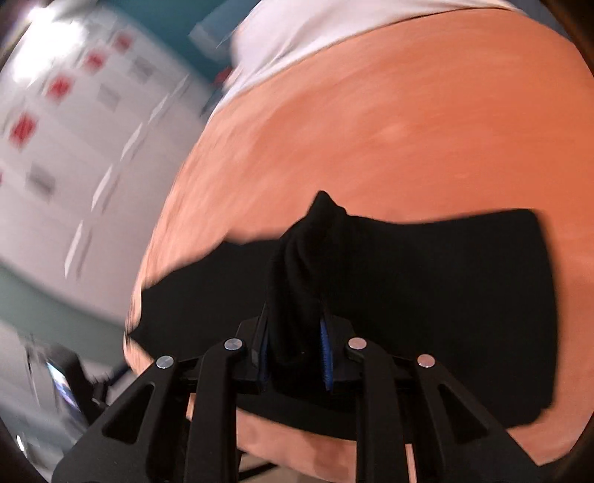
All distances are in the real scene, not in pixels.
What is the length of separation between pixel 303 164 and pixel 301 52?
75.5 cm

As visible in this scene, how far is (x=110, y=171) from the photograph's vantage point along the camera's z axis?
100.3 centimetres

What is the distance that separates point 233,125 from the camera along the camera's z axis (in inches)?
28.17

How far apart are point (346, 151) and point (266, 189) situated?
0.155 m

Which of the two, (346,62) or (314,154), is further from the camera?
(346,62)

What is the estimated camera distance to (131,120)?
1119 mm

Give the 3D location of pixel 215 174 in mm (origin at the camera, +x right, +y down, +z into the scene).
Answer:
(-216, -184, 578)

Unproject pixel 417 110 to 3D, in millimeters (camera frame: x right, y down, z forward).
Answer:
(185, -198, 267)

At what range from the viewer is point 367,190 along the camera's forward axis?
0.869ft

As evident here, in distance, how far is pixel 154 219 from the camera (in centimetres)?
124.1

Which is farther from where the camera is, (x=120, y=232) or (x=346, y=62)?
(x=120, y=232)

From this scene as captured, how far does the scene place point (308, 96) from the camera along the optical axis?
1.611 ft

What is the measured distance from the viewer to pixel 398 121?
280 mm

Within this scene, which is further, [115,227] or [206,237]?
[115,227]

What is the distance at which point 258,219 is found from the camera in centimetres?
36.8

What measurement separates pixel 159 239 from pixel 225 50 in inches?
61.35

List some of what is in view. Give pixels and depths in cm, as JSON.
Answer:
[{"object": "blanket", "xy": [408, 130], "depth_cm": 26.3}, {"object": "pants", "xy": [445, 297], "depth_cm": 14.3}]

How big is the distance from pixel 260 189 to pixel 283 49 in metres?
0.825
